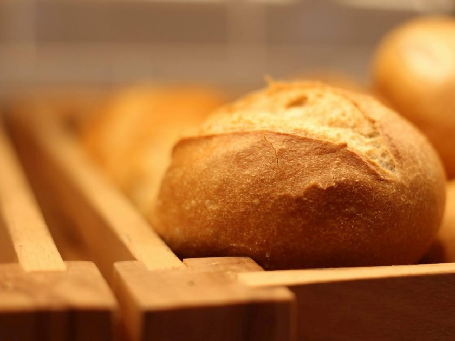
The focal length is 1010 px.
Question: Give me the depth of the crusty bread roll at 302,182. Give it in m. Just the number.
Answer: 0.333

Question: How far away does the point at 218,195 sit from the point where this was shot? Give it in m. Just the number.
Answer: 0.341

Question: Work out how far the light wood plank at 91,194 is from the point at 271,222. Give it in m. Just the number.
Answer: 0.120

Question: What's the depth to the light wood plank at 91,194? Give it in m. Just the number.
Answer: 0.424

